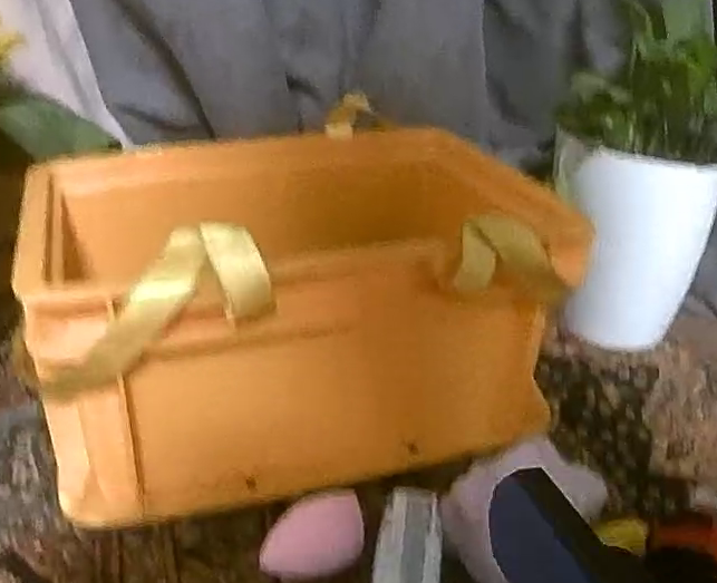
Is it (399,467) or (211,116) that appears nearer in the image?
(399,467)

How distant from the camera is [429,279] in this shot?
1.060 ft

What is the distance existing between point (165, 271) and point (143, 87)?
33.6 cm

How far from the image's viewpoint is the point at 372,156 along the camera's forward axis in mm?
479

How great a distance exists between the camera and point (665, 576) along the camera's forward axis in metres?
0.263

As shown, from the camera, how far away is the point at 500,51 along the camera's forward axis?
604 millimetres

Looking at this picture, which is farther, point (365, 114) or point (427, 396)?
point (365, 114)

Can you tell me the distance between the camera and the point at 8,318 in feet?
1.608

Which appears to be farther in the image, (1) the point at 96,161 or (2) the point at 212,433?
(1) the point at 96,161

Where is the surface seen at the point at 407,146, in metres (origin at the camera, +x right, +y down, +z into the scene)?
(0.037, -0.103, 0.486)

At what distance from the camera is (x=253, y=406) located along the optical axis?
33.0 cm

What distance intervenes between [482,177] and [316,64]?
17.6 cm

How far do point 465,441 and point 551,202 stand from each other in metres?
0.144

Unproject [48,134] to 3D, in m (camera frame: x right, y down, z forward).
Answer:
(-0.198, -0.103, 0.403)

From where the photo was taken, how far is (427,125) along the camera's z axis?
53.8 cm

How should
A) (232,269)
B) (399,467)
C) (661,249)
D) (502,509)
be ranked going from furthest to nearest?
(661,249) → (399,467) → (232,269) → (502,509)

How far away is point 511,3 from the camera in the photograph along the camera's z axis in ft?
1.866

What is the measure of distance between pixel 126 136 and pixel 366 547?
0.411 meters

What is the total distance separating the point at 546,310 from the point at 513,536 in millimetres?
274

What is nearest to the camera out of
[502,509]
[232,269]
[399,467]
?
[502,509]

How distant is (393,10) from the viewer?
47.4 cm

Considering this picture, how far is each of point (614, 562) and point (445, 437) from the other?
31.1 cm

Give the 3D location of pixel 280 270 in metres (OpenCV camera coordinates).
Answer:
(-0.033, -0.009, 0.286)
